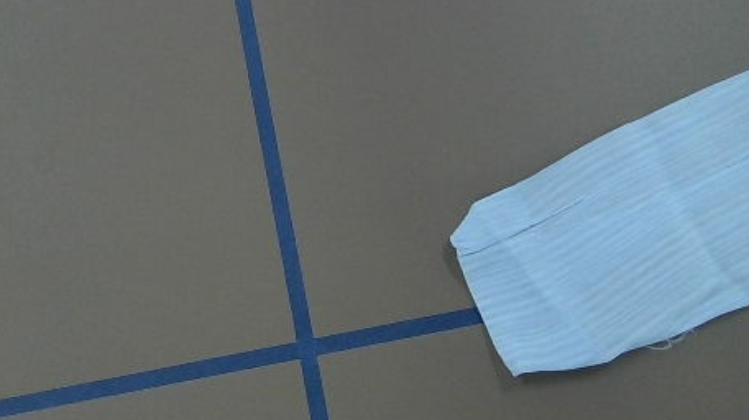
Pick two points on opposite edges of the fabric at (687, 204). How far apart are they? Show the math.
Real size ≈ 12.2 cm
Edge pixels: (647, 117), (735, 307)
Size in pixels = sqrt((735 - 647)^2 + (307 - 117)^2) = 209 px
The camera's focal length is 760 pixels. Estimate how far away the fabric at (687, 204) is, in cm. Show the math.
Depth = focal length * real size / size in pixels = 760 * 12.2 / 209 = 44.4 cm
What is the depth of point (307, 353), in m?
0.44
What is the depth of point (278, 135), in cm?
46.5
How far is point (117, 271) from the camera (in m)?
0.45
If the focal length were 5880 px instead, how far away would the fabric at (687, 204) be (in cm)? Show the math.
Depth = focal length * real size / size in pixels = 5880 * 12.2 / 209 = 343.2 cm
